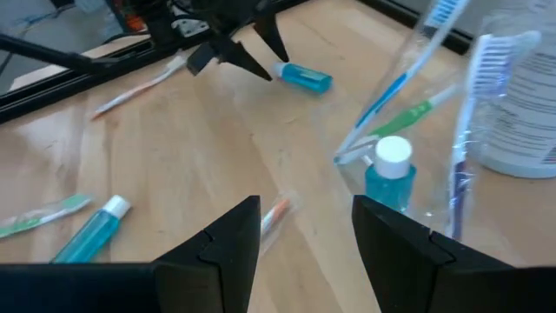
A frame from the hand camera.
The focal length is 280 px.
For the blue white-capped tube located at (x=390, y=177), the stationary target, which direction must the container located at (x=521, y=113) be moved horizontally in the image? -> Left.
Ignoring left and right, is the blue white-capped tube located at (x=390, y=177) up or down from the container located at (x=521, y=113) in the picture? -> Down.
Determine whether a 0.03 m forward translation of the gripper leaves the fingertips short of the point level with the blue white-capped tube located at (x=390, y=177). -> Yes.
